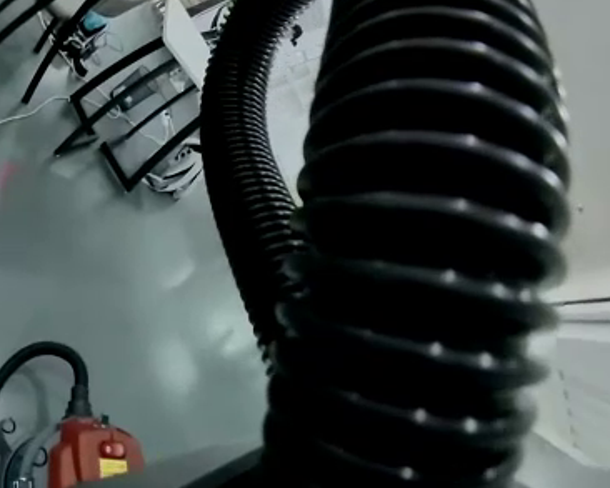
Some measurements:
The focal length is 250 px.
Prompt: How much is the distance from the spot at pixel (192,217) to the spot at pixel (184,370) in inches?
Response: 51.6

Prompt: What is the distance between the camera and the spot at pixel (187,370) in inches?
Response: 47.1

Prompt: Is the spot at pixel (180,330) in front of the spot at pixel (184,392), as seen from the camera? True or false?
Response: false

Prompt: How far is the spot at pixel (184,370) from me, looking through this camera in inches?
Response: 46.2

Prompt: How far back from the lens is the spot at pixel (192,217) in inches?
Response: 83.2

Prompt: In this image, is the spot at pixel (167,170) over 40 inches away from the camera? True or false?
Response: true

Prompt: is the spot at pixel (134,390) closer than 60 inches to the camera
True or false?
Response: true

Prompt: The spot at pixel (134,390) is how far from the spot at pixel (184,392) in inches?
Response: 11.7

